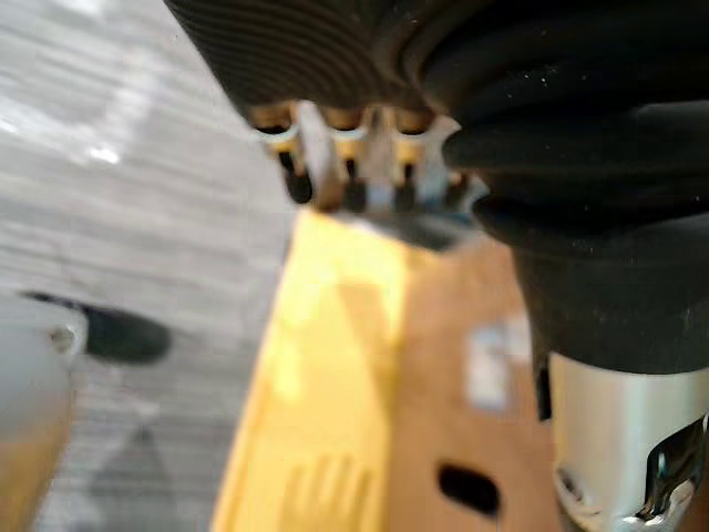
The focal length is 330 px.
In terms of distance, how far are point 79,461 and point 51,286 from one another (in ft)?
0.722

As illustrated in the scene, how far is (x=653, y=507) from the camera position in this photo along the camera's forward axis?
0.210ft

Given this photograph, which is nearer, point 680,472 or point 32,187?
point 680,472

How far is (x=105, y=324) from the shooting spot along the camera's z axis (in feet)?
1.426

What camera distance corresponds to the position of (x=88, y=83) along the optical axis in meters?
0.514

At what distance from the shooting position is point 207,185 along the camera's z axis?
532 mm

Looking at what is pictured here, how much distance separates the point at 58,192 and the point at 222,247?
0.741 ft

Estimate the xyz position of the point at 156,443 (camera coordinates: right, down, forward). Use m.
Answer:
(-0.259, 0.208, 0.417)

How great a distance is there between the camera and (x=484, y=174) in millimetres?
54

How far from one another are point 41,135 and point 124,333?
0.318m

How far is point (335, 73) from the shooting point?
0.063 metres

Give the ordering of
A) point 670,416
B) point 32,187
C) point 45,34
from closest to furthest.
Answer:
point 670,416 → point 32,187 → point 45,34

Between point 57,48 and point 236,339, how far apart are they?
0.544 meters

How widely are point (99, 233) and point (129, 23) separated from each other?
392 millimetres

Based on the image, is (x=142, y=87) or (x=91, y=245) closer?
(x=91, y=245)

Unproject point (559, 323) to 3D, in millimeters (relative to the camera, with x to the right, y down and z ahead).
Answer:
(34, 8, 57)

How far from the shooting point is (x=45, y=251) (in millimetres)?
437

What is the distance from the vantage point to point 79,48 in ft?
1.716

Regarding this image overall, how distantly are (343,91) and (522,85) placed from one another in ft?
0.120

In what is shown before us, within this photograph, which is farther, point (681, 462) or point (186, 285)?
point (186, 285)

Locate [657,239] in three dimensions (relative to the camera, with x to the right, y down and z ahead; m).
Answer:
(0.036, -0.005, 0.040)

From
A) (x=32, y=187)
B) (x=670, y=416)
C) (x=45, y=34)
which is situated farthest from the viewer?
(x=45, y=34)

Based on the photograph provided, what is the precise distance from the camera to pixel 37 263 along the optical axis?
1.410 feet
